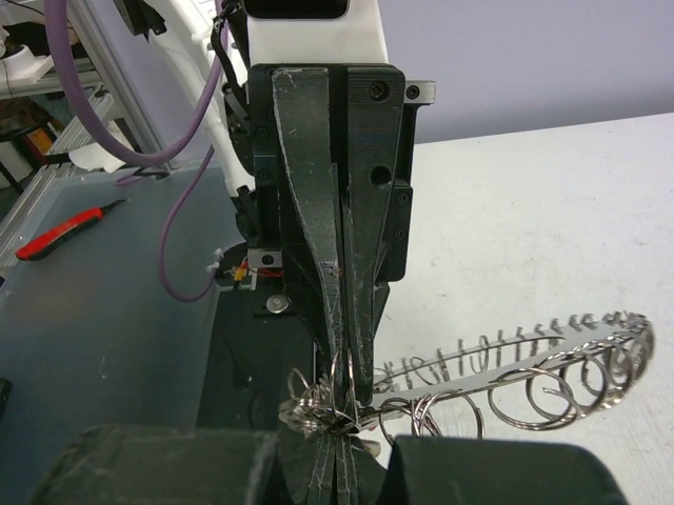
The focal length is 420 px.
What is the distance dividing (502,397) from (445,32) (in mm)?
562

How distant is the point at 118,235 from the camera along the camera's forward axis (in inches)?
27.24

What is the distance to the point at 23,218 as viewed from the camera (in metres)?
0.747

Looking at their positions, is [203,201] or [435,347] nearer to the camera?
[435,347]

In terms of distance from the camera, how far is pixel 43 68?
1.170m

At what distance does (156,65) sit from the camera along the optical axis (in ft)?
2.181

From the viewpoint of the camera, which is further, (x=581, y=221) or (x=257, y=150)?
(x=581, y=221)

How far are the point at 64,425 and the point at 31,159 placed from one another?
219.4 cm

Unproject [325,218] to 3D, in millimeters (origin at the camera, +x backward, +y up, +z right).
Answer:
(-146, 11, -3)

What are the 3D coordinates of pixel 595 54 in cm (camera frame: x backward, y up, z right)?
(-70.1, 33.7, 44.6)

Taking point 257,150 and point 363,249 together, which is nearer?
point 363,249

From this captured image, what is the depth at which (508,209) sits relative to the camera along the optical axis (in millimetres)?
595

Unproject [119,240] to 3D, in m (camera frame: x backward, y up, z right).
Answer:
(-0.683, 0.017, -0.357)

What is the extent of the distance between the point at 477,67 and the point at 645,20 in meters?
0.263

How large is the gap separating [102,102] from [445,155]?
0.895 metres

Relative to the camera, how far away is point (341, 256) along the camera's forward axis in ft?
0.471

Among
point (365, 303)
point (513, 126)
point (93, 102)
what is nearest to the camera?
point (365, 303)

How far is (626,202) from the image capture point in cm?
56.7

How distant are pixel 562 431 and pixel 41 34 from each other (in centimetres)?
151.7

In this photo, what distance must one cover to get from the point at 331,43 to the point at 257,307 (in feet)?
1.388

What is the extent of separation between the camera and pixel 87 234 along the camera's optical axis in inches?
27.87

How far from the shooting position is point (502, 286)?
51.2cm

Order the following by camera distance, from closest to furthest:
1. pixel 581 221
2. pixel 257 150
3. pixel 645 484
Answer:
pixel 257 150 → pixel 645 484 → pixel 581 221
